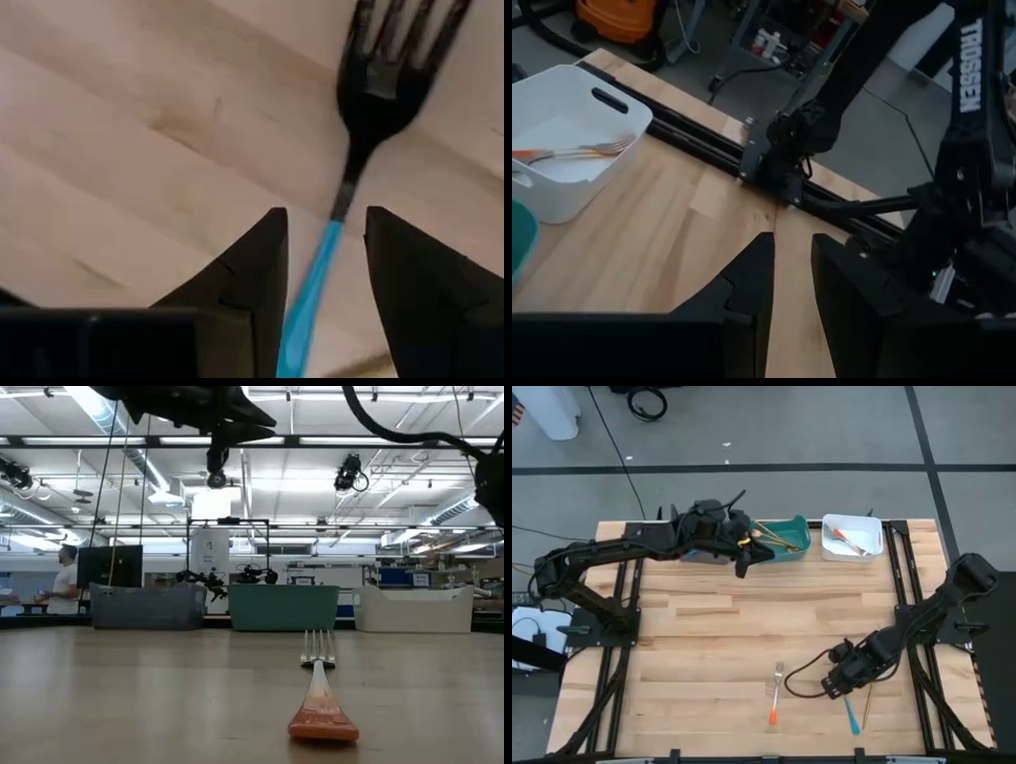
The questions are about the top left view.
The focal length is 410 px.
how to center the jaws on the blue handle at (320,263)? left or right, up or down, how much
a. 1 millimetre to the left, 35 millimetres down b. 1 millimetre to the left, 35 millimetres up

a

How far ahead of the fingertips is the blue handle at (320,263), measured along the gripper's pointing direction?
a. 30 millimetres b. 6 millimetres c. 18 millimetres d. 10 millimetres

a

